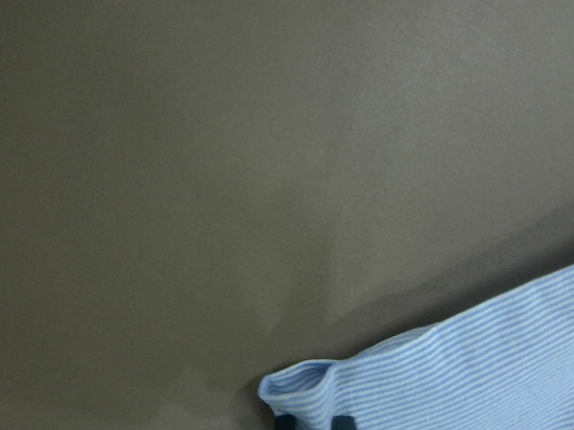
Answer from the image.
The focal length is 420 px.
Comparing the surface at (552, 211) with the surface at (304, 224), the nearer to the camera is the surface at (304, 224).
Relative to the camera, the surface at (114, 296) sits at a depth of 13 cm.
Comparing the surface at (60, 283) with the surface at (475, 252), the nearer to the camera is the surface at (60, 283).
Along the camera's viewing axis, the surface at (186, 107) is 13 cm out.
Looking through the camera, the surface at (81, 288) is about 13 cm away.
